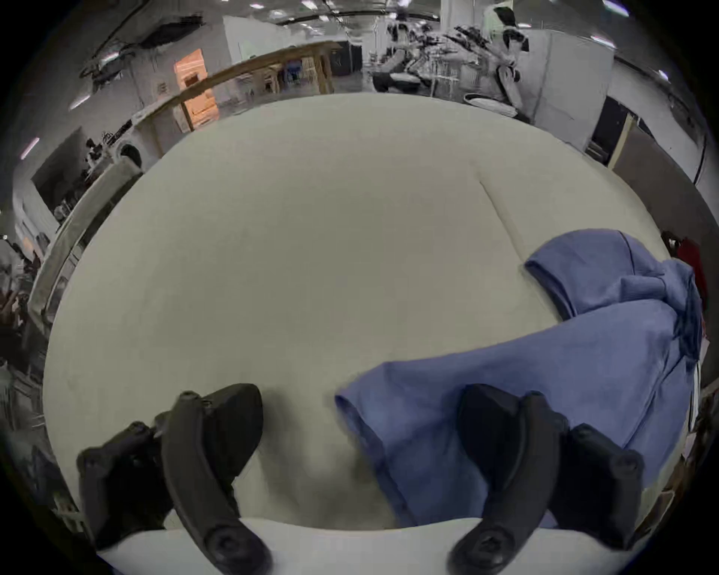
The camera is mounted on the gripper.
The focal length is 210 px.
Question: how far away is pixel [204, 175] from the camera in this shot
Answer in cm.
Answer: 24.3 cm

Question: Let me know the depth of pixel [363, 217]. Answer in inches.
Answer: 6.1 in

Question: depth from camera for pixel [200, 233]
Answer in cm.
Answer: 16.2 cm

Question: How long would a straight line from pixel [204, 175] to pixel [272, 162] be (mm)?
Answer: 133 mm

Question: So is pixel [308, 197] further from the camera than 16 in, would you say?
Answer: No

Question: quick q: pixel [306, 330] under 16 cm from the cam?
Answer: Yes

